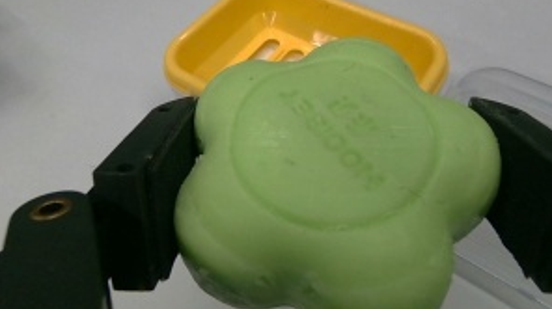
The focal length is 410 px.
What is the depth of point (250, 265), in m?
0.065
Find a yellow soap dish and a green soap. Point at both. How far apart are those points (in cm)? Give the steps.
Yellow soap dish: pixel (275, 19), depth: about 25.3 cm
Green soap: pixel (340, 185), depth: about 6.7 cm
Difference in the image plane: about 7.2 cm
Depth difference = 25.3 - 6.7 = 18.6 cm
Straight-line distance = sqrt(difference in the image plane^2 + depth difference^2) = sqrt(7.2^2 + 18.6^2) = 19.9 cm
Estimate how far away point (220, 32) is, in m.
0.236
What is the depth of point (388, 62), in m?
0.085
